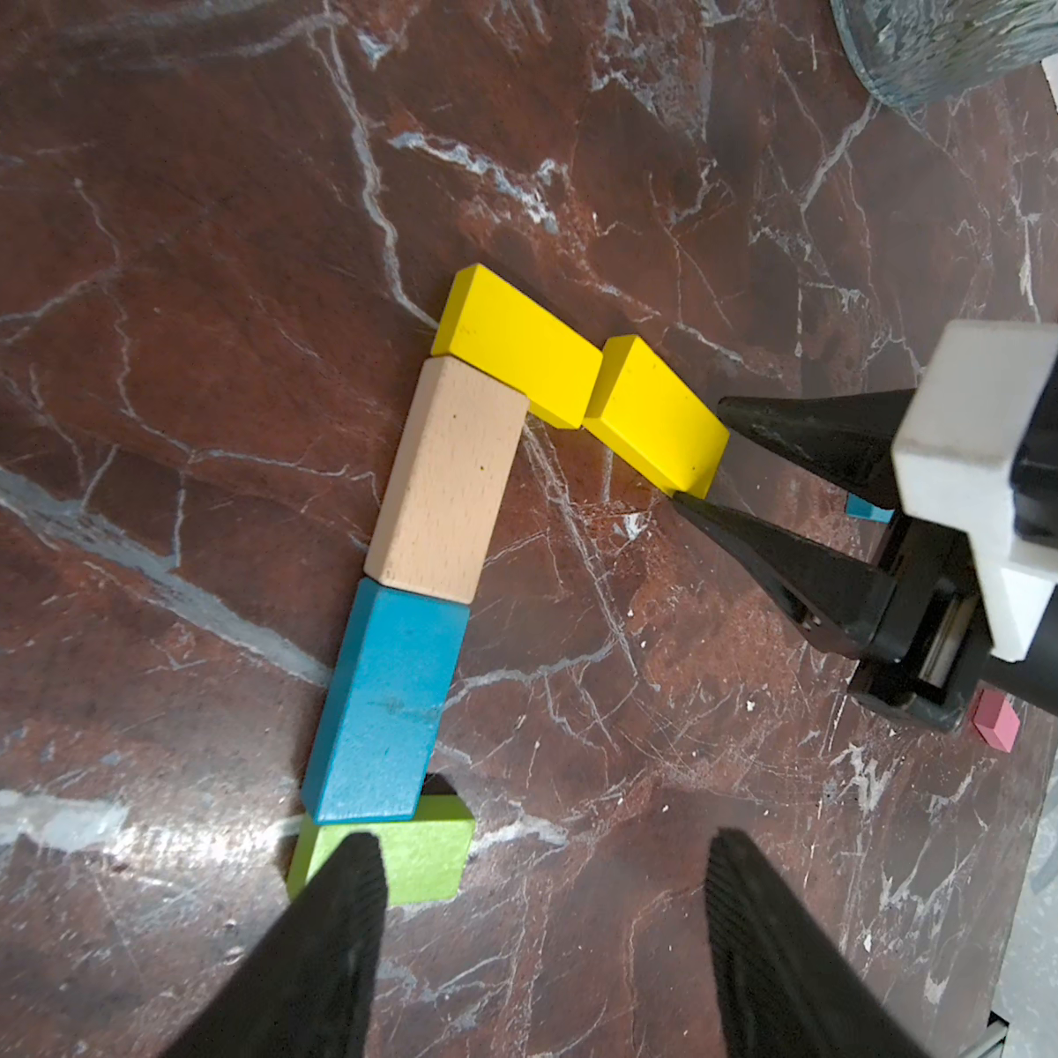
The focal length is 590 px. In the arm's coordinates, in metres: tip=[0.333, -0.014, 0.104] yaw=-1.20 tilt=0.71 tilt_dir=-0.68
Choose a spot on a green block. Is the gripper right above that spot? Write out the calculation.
Green block: at (419, 848)
Going straight down, the gripper lands at: (371, 695)
Gap right in the image ≈ 0.013 m
Gap up in the image ≈ -0.049 m
Image right, in the arm's axes = (cos(yaw), sin(yaw)) = (cos(-1.20), sin(-1.20)) = (0.362, -0.932)
Image up, in the arm's axes = (-sin(yaw), cos(yaw)) = (0.932, 0.362)
Move = gap right × image right + gap up × image up = 0.013 × (0.362, -0.932) + (-0.049) × (0.932, 0.362) = (-0.041, -0.030) m
New position = tip + move = (0.333, -0.014) + (-0.041, -0.030) = (0.292, -0.044) m
Distance to move = √((-0.041)² + (-0.030)²) = 0.051 m
Lined up (within 0.02 m)? 0.051 ≥ 0.02, so no
